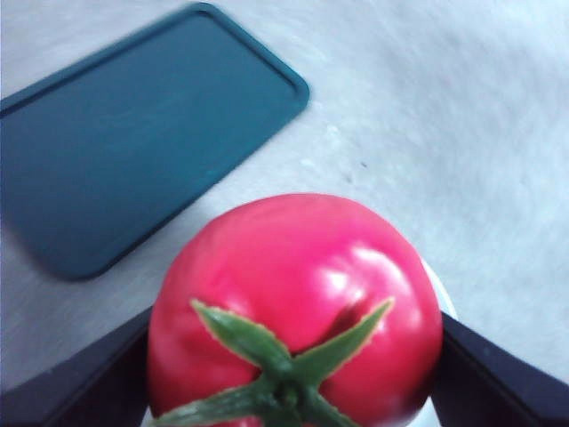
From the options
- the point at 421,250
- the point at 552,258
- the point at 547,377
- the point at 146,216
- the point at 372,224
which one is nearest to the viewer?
the point at 547,377

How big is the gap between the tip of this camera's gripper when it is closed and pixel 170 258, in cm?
19.7

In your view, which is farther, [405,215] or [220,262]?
[405,215]

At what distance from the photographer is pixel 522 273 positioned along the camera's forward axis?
0.348 meters

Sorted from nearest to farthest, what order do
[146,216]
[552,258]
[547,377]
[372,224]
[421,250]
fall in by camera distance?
[547,377] < [372,224] < [146,216] < [421,250] < [552,258]

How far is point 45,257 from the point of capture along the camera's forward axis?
27.7cm

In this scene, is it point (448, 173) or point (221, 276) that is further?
point (448, 173)

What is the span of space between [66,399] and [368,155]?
33.1cm

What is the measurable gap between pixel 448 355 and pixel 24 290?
277mm

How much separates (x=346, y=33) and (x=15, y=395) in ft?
1.467

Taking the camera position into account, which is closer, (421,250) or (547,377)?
(547,377)

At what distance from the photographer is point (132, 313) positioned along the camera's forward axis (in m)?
0.276

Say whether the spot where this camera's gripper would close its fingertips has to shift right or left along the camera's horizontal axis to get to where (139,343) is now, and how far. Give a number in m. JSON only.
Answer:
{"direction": "left", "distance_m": 0.038}

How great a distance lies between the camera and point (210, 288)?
0.090m

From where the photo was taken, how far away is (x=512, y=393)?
74 millimetres

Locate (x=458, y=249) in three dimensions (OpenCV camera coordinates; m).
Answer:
(0.143, 0.030, 0.346)

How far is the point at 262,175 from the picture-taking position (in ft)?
1.126

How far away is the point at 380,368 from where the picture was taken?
9.0 centimetres

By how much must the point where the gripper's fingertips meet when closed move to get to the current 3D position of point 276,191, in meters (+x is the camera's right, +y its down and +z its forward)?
(-0.013, -0.048, 0.216)

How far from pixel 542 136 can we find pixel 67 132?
456 millimetres

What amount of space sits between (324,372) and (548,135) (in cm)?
44.9

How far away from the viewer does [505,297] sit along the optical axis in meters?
0.334

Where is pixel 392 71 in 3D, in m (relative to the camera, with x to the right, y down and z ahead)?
(0.107, -0.151, 0.429)

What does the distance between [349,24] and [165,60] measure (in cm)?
20.7

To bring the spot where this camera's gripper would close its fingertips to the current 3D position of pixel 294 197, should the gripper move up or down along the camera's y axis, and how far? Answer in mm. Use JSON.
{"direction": "up", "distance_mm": 34}

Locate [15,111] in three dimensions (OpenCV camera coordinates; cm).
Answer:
(-22.1, -8.2, 32.5)

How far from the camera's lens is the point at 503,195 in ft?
1.255
